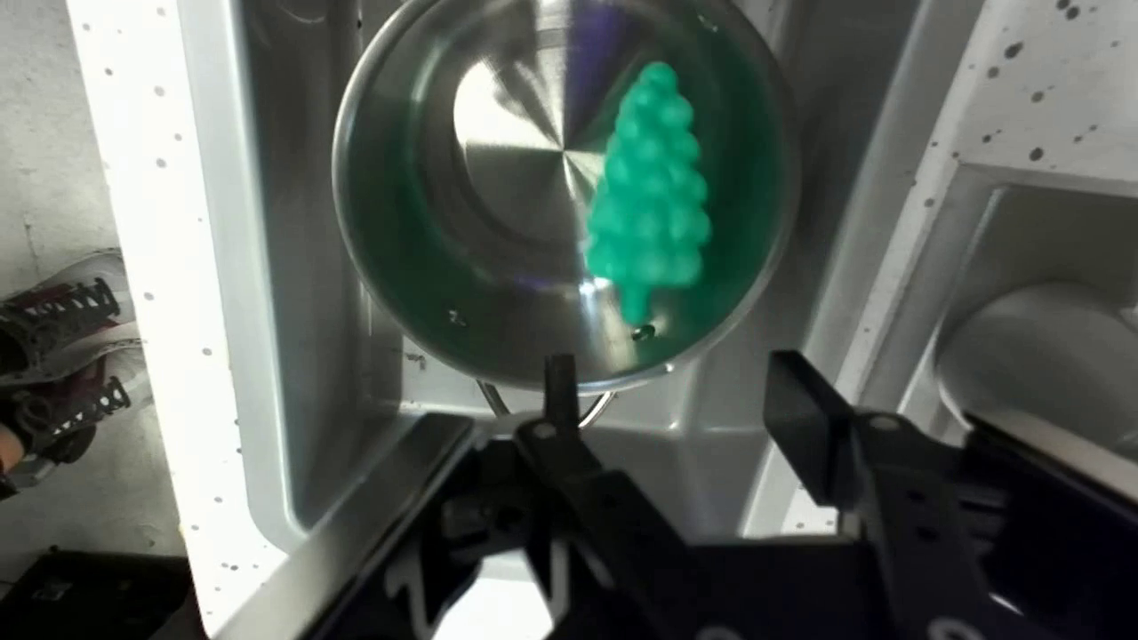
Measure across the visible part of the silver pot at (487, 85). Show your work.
Physical size ≈ 12.9 cm
Edges: (335, 196), (797, 196)
Apparent size = 797 - 335 = 462 px
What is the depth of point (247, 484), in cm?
22.1
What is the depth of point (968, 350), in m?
0.171
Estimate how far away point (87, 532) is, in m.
1.014
